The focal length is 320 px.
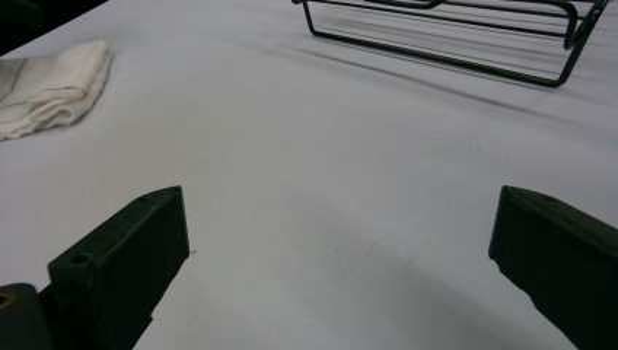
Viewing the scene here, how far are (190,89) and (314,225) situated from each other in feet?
0.620

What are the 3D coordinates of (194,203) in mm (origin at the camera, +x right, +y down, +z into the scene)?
(-70, 18, 195)

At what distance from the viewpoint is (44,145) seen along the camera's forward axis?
28.2 centimetres

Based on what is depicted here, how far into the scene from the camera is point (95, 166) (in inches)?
9.57

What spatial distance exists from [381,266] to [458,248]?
3.5 cm

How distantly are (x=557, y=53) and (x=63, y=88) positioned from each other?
40.9cm

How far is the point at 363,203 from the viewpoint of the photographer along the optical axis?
16.8 centimetres

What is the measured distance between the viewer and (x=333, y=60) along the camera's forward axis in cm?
25.9

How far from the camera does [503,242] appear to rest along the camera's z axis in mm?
86

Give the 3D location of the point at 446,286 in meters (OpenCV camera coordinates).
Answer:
(0.058, 0.047, 0.132)

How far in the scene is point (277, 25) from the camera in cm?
32.1

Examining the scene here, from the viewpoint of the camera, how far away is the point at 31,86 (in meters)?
0.329

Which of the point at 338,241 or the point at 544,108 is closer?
the point at 338,241

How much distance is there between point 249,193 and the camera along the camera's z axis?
0.190 metres

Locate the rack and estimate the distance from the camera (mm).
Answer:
(452, 37), 241 mm

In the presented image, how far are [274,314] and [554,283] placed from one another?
0.349 feet

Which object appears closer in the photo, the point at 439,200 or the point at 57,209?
the point at 439,200

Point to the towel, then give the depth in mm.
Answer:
[51,88], 313 mm

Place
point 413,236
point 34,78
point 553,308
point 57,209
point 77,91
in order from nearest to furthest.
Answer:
point 553,308 < point 413,236 < point 57,209 < point 77,91 < point 34,78
